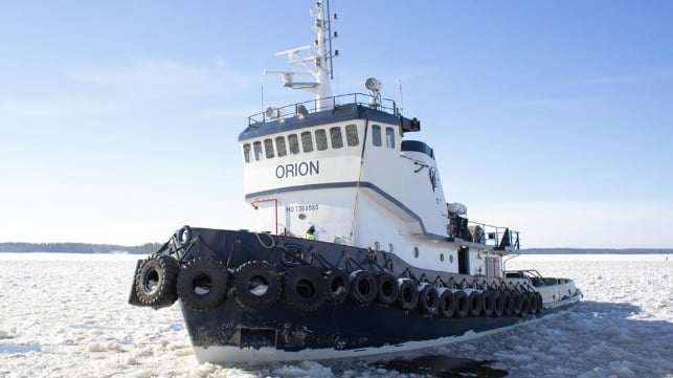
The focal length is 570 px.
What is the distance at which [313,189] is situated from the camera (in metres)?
11.5

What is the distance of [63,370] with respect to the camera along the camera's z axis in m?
9.00

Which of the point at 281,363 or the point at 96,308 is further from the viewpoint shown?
the point at 96,308

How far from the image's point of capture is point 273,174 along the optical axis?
12055 mm

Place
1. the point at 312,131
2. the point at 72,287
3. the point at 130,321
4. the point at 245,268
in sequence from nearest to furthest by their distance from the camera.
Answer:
the point at 245,268 → the point at 312,131 → the point at 130,321 → the point at 72,287

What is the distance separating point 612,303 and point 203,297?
17673 millimetres

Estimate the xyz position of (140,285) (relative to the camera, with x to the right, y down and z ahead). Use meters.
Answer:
(-3.09, 1.52, 8.93)

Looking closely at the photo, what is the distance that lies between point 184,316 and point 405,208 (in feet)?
16.5

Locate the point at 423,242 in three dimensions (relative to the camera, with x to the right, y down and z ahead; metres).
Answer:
(1.94, 1.19, 12.66)

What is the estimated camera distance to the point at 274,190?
11953mm

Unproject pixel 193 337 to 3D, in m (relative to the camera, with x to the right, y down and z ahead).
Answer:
(-2.27, 2.36, 8.98)

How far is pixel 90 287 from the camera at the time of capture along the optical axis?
2845 centimetres

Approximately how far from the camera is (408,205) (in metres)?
12.0

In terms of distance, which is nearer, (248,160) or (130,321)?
(248,160)

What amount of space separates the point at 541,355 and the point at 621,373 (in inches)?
75.8

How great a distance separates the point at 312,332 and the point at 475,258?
7830 millimetres

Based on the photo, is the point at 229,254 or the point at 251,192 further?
the point at 251,192

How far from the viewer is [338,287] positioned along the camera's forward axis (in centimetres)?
923

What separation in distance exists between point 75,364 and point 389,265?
5642mm

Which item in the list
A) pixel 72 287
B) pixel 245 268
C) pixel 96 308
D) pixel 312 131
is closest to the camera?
pixel 245 268

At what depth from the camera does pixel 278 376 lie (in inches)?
334

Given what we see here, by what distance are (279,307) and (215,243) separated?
143 centimetres

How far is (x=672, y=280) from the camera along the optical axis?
3384cm
